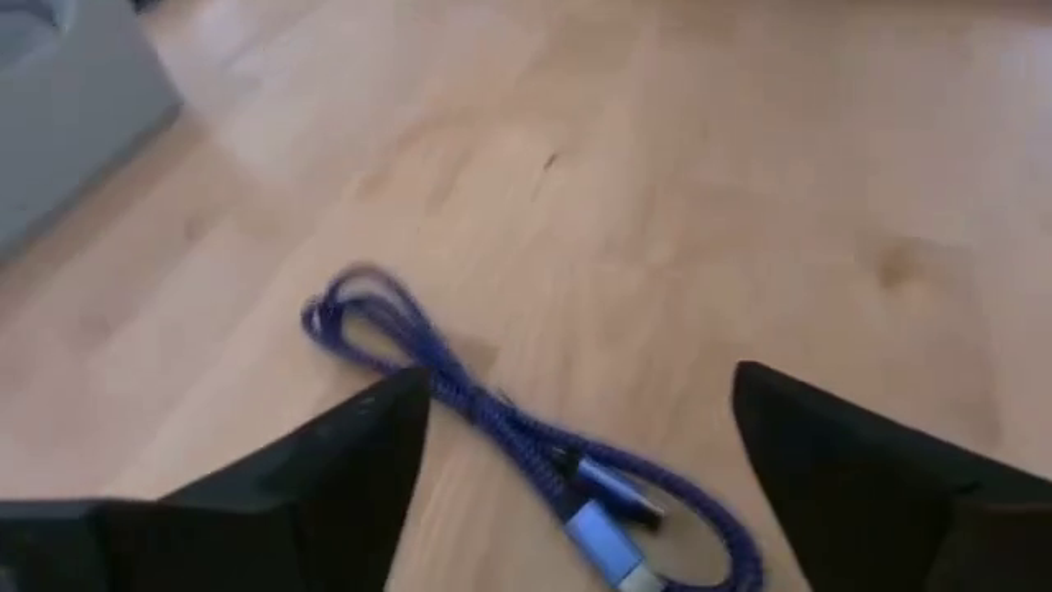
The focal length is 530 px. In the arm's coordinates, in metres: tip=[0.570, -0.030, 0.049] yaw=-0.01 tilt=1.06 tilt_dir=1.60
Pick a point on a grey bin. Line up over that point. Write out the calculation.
Grey bin: at (89, 99)
Spot straight below the gripper: (581, 473)
Offset right in the image ≈ -0.212 m
Offset up in the image ≈ 0.168 m
Image right, in the arm's axes = (cos(yaw), sin(yaw)) = (cos(-0.01), sin(-0.01)) = (1.000, -0.010)
Image up, in the arm's axes = (-sin(yaw), cos(yaw)) = (0.010, 1.000)
Move = offset right * image right + offset up * image up = -0.212 * (1.000, -0.010) + 0.168 * (0.010, 1.000) = (-0.210, 0.170) m
New position = tip + move = (0.570, -0.030) + (-0.210, 0.170) = (0.360, 0.140) m
Distance to move = sqrt((-0.210)^2 + 0.170^2) = 0.270 m
Lined up before the move (within 0.02 m)? 0.270 >= 0.02, so no
